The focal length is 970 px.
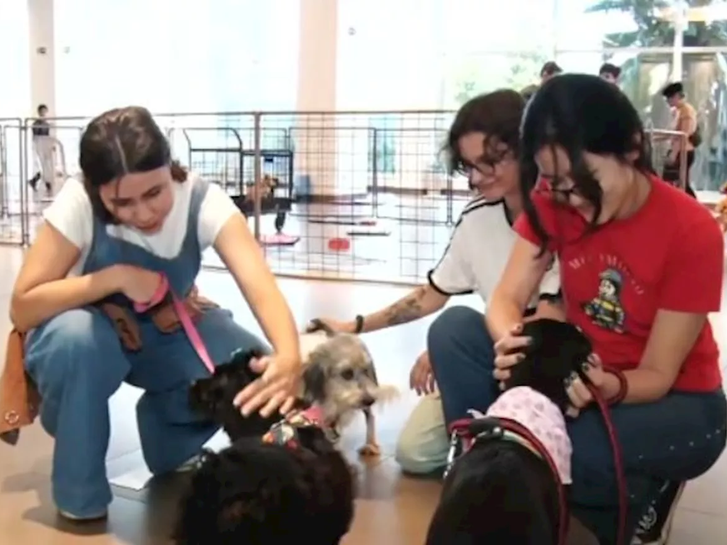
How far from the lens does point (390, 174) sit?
1226 centimetres

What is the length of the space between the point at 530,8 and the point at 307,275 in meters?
8.83

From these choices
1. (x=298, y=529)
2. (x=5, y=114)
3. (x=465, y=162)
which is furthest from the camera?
(x=5, y=114)

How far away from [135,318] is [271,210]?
5.67m

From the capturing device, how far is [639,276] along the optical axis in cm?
163

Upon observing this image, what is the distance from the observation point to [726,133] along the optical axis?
12317 millimetres

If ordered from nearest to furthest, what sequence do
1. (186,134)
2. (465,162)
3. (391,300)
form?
(465,162) → (391,300) → (186,134)

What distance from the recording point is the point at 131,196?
1.79 metres

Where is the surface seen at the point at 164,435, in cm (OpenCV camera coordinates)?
(-46, 38, 224)

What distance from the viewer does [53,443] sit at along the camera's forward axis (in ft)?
7.86

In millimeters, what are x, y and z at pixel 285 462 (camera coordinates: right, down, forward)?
(-84, 205, 1043)

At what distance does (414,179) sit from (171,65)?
173 inches

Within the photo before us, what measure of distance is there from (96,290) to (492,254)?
85 centimetres

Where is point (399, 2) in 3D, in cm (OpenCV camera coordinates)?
(48, -362, 1299)

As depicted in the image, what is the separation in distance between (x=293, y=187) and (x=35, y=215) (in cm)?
264

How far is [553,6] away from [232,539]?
12721 millimetres

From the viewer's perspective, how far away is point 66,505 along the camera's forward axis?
193 cm

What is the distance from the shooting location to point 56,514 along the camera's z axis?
1.99m

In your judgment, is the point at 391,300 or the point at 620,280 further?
the point at 391,300

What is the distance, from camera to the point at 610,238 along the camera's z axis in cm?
165

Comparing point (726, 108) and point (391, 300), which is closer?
point (391, 300)

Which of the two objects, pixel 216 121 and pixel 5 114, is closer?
pixel 216 121

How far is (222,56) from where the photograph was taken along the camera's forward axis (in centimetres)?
1356
